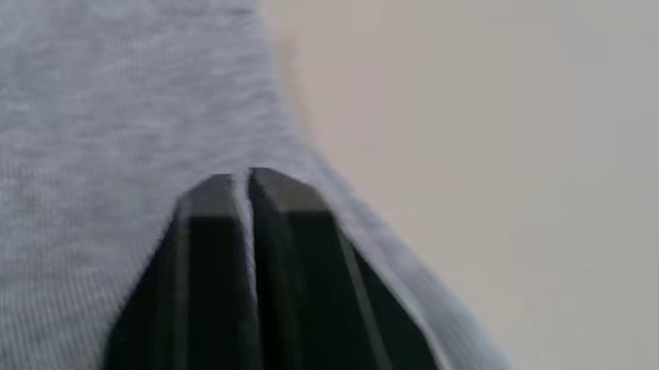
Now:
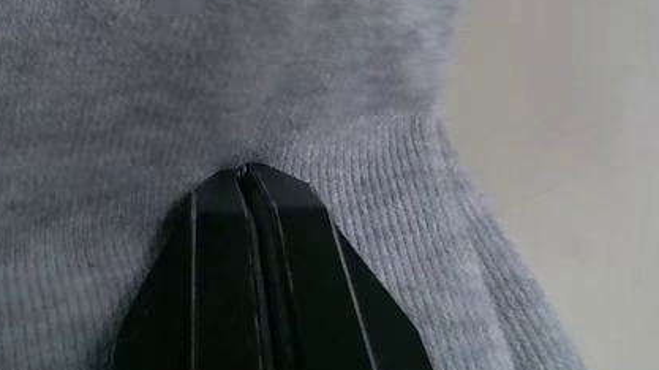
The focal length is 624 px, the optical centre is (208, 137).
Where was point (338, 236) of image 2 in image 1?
on the gripper
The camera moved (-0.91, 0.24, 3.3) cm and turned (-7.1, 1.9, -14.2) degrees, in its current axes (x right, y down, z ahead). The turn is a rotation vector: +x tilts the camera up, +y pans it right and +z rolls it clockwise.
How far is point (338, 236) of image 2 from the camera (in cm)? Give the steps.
Match in image 1: it moves with the camera, so can't triangulate
Estimated depth: about 7.2 cm
